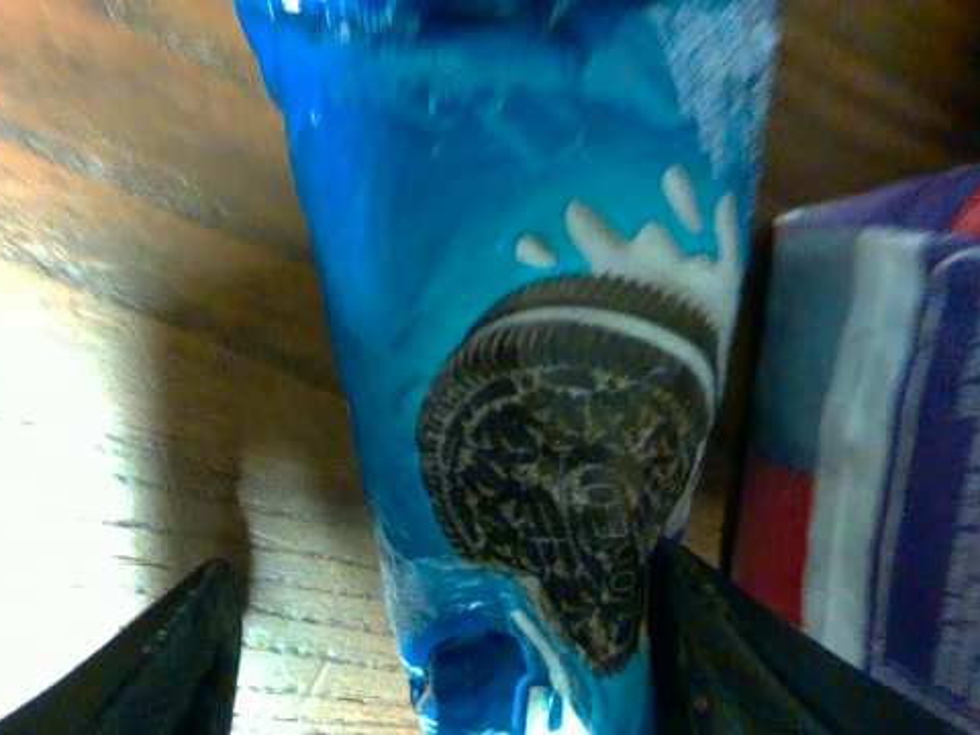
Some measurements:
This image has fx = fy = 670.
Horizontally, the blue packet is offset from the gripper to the right.
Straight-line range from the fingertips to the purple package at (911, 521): 6.3 cm.
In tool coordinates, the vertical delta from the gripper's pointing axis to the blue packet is 6.5 cm up.
